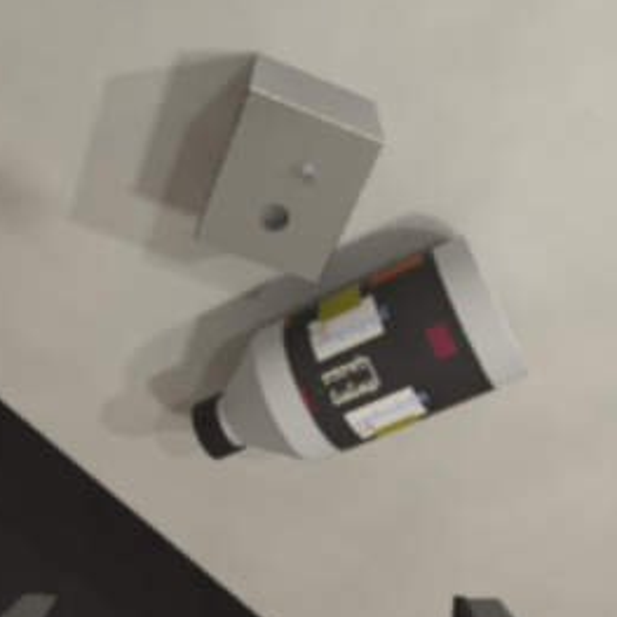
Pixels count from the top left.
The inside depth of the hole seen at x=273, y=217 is 0.4 inches.
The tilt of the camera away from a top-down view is 31°.
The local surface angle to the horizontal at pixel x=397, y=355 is 29°.
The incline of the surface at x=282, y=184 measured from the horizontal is 0°.
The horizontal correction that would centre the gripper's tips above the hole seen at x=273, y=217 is 0.4 inches.
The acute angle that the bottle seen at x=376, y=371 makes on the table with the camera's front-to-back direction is 62°.
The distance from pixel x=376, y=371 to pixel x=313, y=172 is 3.5 inches.
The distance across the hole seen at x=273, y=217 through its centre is 0.5 inches.
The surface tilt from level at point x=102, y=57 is 0°.
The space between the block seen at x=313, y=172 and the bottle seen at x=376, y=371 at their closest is 0.8 inches.
